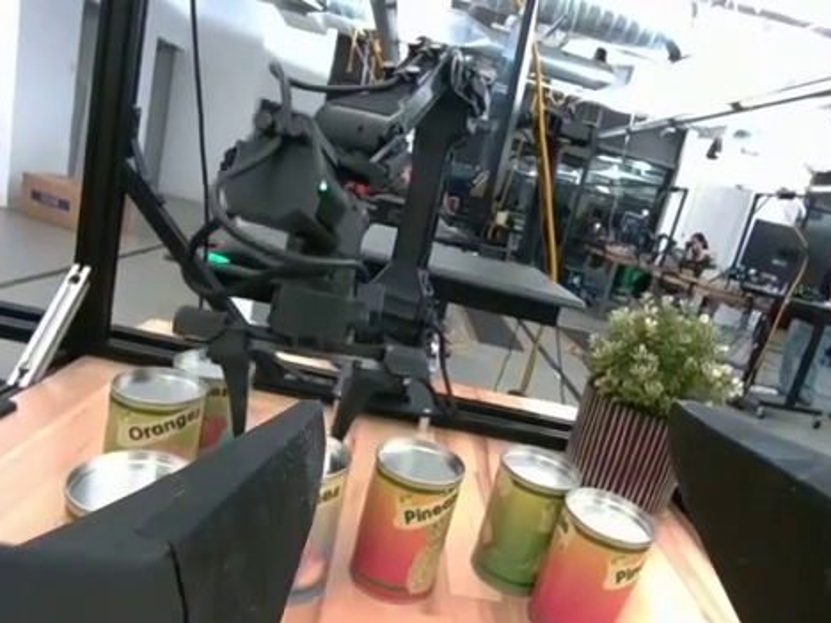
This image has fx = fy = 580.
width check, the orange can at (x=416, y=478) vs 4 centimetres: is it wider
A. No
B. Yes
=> B
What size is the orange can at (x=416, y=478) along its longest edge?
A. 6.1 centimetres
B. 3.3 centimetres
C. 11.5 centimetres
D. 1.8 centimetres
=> C
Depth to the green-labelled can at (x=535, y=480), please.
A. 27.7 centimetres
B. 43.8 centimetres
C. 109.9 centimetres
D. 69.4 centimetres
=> B
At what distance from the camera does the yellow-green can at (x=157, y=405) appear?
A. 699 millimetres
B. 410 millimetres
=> B
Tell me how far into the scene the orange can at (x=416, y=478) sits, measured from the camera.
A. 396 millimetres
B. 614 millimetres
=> A
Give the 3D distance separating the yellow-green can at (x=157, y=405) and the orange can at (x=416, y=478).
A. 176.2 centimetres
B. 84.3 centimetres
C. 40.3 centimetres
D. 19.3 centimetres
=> D
